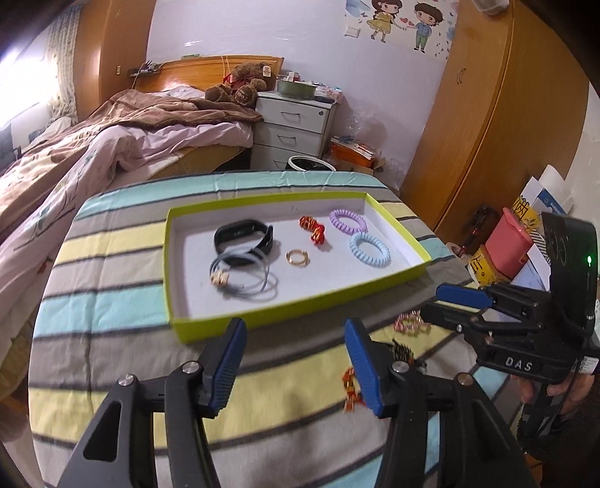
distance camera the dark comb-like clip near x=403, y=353 185 millimeters
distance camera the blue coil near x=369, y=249 286 millimeters
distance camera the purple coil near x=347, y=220 323 millimeters
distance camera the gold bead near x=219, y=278 193 millimeters
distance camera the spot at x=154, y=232 241 millimeters
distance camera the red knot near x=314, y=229 281 millimeters
